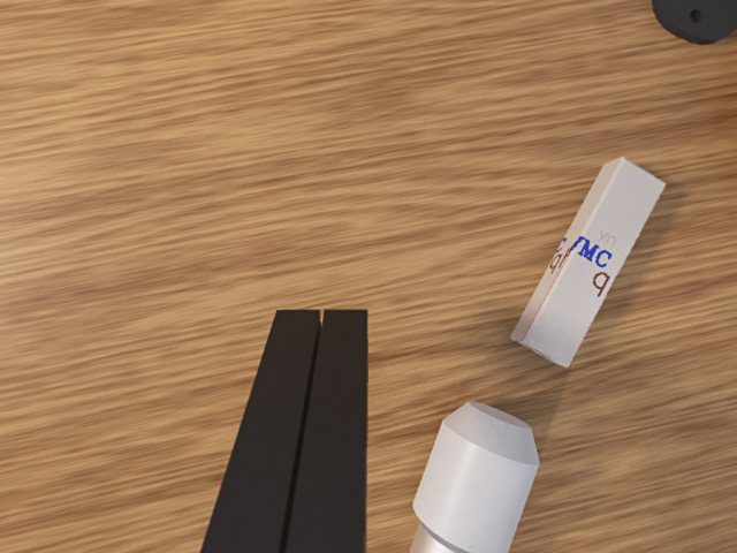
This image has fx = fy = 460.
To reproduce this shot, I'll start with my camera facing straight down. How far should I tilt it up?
5 degrees

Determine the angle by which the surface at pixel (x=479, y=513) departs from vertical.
80 degrees

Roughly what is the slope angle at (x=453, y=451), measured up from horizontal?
59 degrees

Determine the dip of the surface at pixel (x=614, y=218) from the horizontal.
0 degrees

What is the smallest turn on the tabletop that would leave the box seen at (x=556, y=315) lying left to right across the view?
60 degrees

